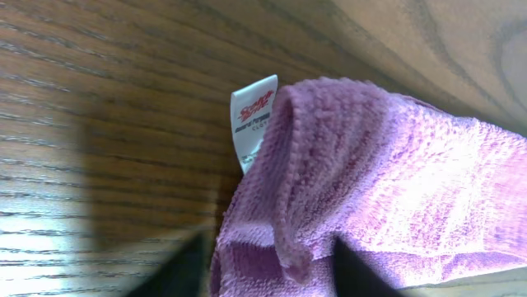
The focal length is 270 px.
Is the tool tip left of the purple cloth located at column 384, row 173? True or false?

True.

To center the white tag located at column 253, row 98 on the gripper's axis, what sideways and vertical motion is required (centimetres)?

0.4 left and 4.3 up

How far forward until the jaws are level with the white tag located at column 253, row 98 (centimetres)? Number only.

3.6

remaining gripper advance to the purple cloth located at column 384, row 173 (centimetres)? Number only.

3.6

